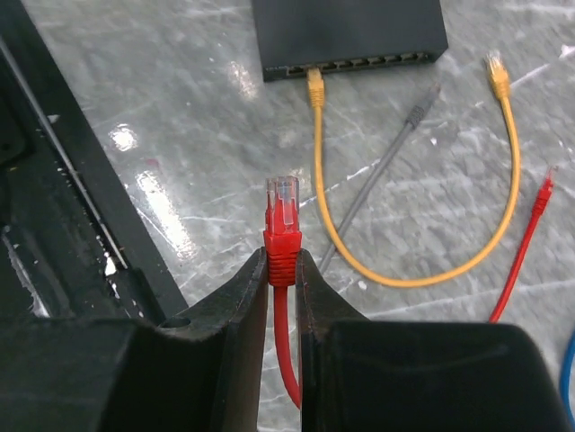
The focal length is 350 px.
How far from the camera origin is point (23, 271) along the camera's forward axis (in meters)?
0.280

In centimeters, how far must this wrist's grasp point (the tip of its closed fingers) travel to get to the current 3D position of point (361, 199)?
16.7

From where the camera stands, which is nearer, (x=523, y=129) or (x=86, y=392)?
(x=86, y=392)

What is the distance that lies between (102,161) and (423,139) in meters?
0.277

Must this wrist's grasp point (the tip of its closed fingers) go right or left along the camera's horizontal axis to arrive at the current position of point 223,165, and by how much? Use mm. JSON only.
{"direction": "left", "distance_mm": 55}

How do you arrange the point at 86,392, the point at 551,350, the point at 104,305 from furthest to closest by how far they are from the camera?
the point at 551,350, the point at 104,305, the point at 86,392

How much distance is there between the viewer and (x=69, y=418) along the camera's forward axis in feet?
0.095

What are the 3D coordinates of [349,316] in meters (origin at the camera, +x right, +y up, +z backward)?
(0.012, -0.023, -0.080)

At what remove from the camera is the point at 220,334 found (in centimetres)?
6.4

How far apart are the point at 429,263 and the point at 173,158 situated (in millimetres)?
236

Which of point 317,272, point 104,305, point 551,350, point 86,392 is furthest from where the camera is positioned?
point 551,350

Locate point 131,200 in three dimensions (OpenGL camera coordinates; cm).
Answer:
(-13.6, 1.2, -29.3)

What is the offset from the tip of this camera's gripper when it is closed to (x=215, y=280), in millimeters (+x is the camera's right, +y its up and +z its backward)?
(-60, -36, -143)

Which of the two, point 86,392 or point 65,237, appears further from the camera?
point 65,237

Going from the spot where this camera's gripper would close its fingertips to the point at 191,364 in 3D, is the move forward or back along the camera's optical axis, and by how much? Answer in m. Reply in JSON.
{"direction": "back", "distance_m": 0.101}

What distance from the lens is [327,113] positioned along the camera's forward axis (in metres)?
0.310

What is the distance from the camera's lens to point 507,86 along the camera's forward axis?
1.023ft

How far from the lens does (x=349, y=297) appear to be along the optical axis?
11.73 inches

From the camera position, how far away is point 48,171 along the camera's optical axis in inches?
11.39

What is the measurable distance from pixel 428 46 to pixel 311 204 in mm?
165

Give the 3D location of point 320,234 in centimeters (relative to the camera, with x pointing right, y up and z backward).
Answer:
(2.2, -1.7, -30.1)

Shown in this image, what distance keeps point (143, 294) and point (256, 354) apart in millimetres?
219

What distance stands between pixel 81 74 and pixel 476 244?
1.222 ft

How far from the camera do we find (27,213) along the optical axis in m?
0.284

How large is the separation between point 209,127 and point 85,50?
0.126 m

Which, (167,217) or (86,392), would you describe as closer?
(86,392)

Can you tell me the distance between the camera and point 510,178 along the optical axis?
0.316 meters
